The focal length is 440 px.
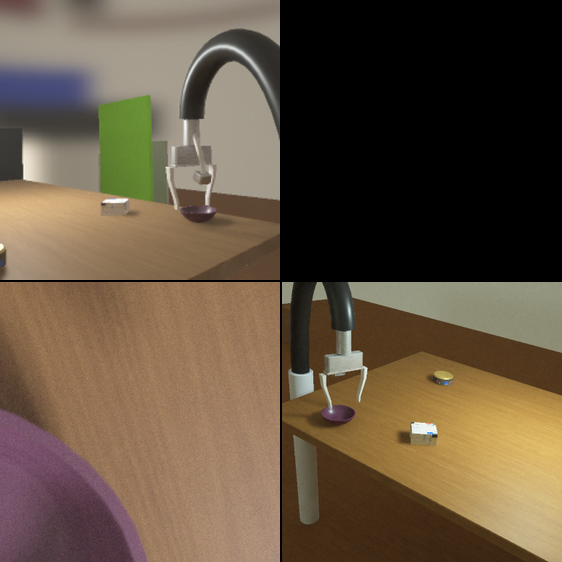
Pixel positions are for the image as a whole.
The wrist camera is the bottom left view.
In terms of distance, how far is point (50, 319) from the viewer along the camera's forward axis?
0.359 ft

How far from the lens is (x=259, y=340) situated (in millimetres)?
116

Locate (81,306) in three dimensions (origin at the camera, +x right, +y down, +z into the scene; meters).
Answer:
(-0.014, -0.029, 0.109)

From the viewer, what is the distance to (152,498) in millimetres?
128

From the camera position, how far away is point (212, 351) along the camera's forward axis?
11.6cm

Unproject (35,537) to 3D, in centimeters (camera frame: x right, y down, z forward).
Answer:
(-3.0, 3.3, 12.4)

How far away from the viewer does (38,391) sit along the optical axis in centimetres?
11.5

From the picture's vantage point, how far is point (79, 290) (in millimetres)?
108

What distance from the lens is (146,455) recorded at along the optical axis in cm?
12.4

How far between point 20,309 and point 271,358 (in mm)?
65

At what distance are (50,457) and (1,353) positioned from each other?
0.03m

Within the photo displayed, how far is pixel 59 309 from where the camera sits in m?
0.11

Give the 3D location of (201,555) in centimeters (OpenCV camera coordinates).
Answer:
(1.8, 4.0, 13.5)

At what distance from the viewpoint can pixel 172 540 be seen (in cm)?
13.3
